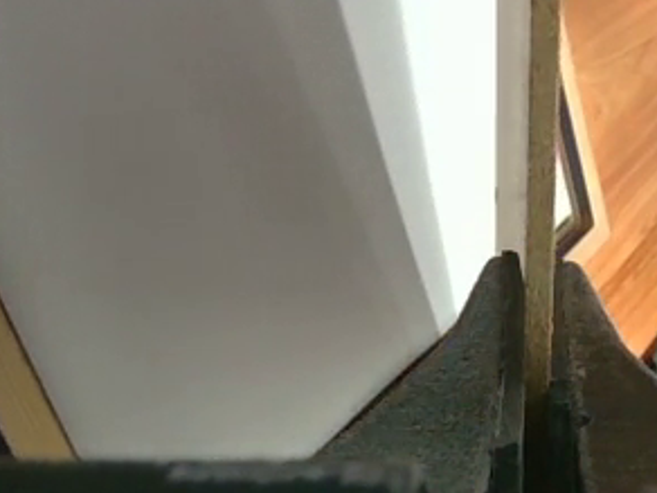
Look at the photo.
[request] Determine the additional camera distance of the spot at pixel (86,100) over the spot at pixel (424,455).
[reply] Roughly 265 millimetres.
[request] Determine the additional camera distance of the spot at pixel (480,73) over the spot at pixel (291,151).
[reply] Roughly 81 millimetres.
[request] Determine the additional camera distance of the spot at pixel (374,345) over the spot at pixel (109,323).
[reply] Roughly 91 millimetres.
[request] Compute the depth of the spot at pixel (444,363) in camera coordinates.
[reply] Roughly 100 millimetres.
